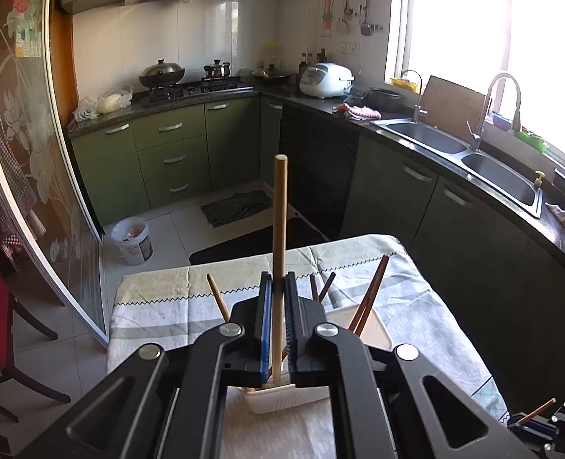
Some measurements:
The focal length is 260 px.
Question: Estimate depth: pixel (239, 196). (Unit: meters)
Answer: The estimated depth of pixel (239, 196) from the camera is 1.906m.

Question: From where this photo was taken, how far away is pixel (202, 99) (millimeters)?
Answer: The depth of pixel (202, 99) is 1385mm.

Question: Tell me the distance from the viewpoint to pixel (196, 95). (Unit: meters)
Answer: Measured from the camera, pixel (196, 95) is 1.385m away.

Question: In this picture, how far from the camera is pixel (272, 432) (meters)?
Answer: Pixel (272, 432) appears at a camera distance of 0.257m.

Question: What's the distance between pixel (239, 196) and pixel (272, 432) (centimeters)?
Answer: Pixel (272, 432) lies at a distance from pixel (239, 196) of about 175.5cm.

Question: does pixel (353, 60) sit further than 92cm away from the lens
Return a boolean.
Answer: true

